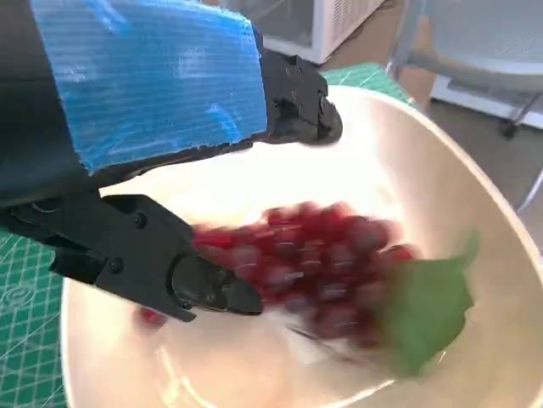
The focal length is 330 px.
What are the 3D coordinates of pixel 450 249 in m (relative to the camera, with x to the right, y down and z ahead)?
(0.118, 0.028, 0.217)

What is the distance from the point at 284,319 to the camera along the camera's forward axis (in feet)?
0.66

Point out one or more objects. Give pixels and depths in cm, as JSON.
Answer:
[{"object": "white plate", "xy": [475, 205], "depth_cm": 20.3}, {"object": "green leaf", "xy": [424, 310], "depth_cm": 16.2}]

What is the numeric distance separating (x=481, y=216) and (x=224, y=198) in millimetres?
178

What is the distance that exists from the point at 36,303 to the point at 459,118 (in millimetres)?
1869

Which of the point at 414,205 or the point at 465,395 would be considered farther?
the point at 414,205

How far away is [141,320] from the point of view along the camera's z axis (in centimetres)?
18.9

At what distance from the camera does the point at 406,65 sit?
3.375 feet

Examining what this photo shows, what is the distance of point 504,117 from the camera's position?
5.190 feet

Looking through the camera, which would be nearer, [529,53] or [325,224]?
[325,224]

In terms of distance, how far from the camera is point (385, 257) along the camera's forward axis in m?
0.18

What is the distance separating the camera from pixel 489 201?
0.20 meters

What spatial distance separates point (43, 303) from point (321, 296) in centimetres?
17.9

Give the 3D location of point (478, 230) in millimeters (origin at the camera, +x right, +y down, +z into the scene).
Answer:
(126, 15, 201)

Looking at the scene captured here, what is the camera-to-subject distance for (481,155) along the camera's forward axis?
1489mm

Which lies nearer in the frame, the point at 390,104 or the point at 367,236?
the point at 367,236

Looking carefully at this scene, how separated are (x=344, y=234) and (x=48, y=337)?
0.19m

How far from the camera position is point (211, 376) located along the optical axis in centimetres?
18.2
